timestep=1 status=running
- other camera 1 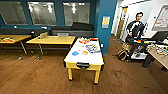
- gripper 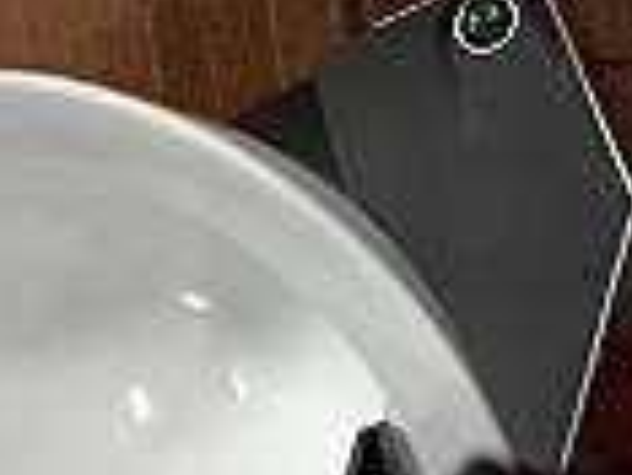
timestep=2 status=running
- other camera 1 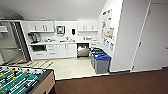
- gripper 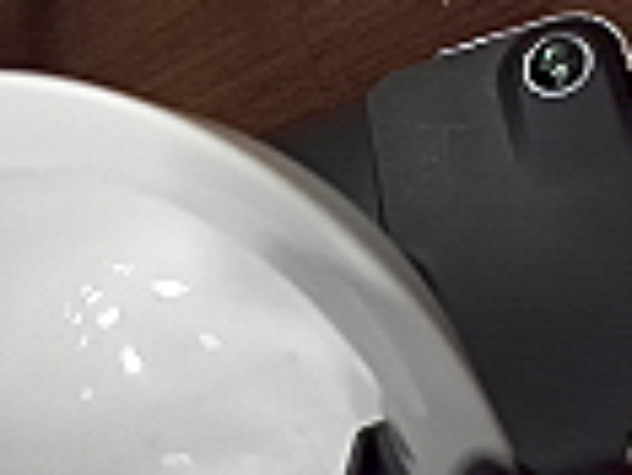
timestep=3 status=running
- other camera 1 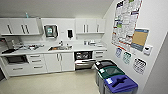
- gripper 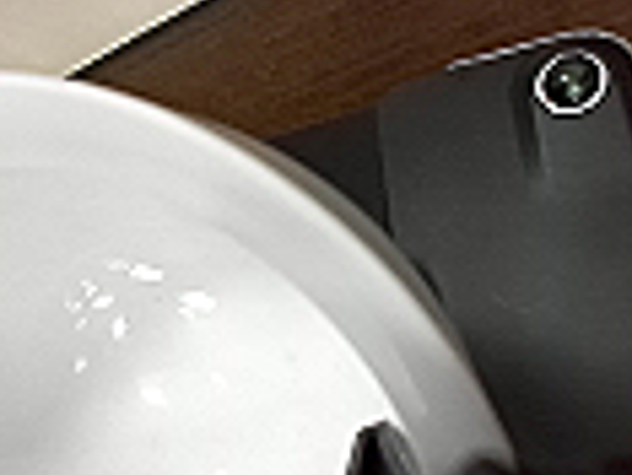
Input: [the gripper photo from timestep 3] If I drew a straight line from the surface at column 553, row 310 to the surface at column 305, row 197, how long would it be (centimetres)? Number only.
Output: 33.1
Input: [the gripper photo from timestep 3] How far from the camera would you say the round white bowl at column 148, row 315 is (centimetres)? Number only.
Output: 16.1
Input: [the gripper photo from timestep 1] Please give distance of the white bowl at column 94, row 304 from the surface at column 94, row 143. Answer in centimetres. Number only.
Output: 6.5
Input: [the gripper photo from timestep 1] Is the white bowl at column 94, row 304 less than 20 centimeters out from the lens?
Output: Yep.
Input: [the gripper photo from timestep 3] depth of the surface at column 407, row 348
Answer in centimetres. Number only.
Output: 11.0
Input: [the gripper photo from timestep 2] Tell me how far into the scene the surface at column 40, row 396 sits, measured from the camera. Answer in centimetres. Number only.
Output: 16.1
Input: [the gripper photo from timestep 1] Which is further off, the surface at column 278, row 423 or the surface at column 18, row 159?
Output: surface at column 278, row 423
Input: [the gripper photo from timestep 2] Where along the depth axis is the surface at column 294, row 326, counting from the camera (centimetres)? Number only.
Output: 14.8
